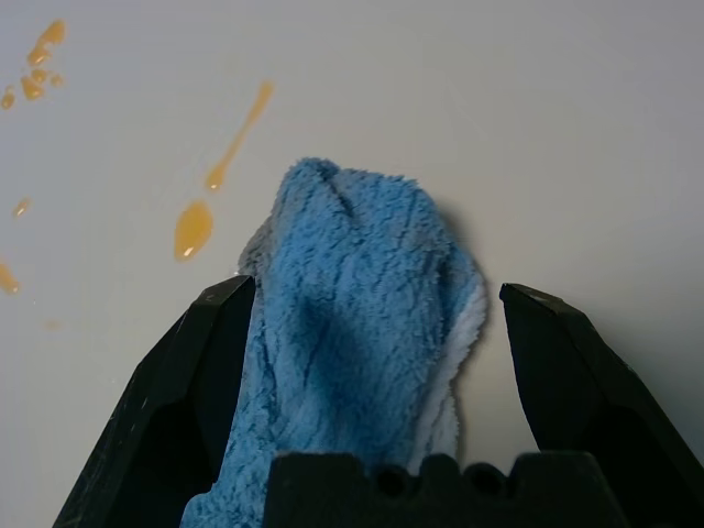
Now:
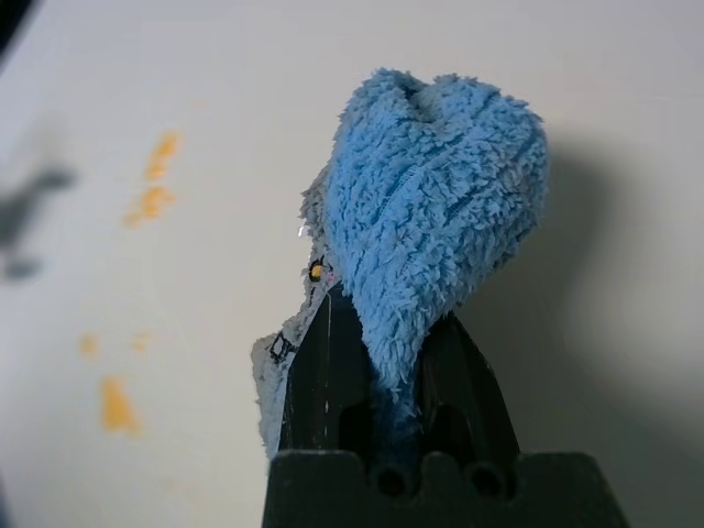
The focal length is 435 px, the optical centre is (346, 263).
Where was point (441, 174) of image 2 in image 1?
moved
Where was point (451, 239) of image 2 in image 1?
moved
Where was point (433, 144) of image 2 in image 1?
moved
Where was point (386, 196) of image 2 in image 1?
moved
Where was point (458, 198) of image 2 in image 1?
moved
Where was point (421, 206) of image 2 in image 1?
moved
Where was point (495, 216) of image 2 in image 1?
moved
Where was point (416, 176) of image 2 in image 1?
moved
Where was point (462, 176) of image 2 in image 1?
moved
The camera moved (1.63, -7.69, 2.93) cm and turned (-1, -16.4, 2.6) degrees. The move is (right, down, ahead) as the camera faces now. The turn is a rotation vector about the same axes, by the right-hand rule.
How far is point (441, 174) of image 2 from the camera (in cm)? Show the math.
Same point in image 1: it moved, so can't triangulate
Depth ≈ 9.0 cm
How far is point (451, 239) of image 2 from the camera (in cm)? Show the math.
Same point in image 1: it moved, so can't triangulate
Depth ≈ 8.9 cm
